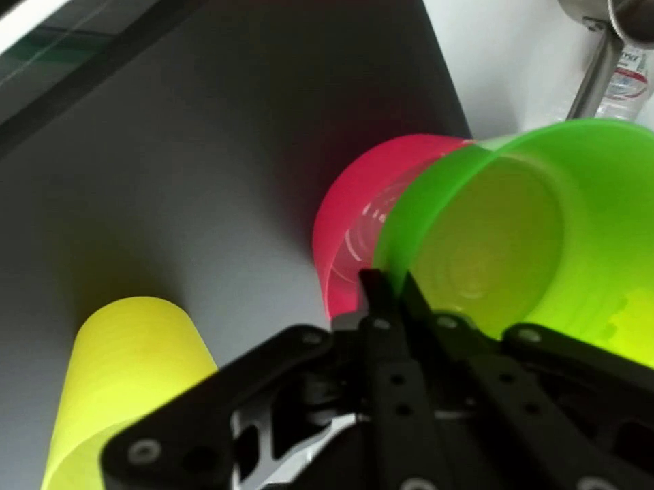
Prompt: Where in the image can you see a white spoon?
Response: This image doesn't seem to have a white spoon in it.

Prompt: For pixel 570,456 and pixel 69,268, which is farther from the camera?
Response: Pixel 69,268 lies farther out.

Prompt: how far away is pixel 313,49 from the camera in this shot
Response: 21.2 centimetres or so.

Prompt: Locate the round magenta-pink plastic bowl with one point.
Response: 357,184

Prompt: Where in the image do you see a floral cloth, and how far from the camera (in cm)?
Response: The camera can't see the floral cloth from here.

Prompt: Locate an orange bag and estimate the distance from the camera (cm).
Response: I can't find the orange bag in this picture.

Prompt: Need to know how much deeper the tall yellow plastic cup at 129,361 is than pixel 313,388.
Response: By about 6.7 centimetres.

